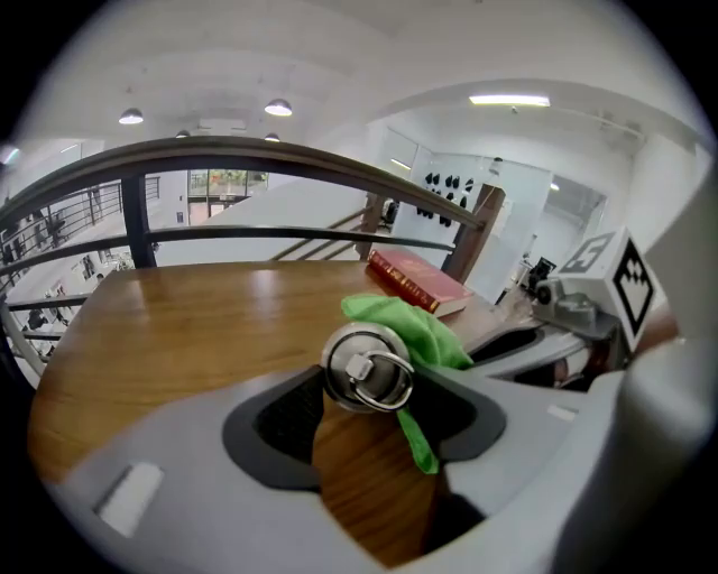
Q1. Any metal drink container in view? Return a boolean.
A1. true

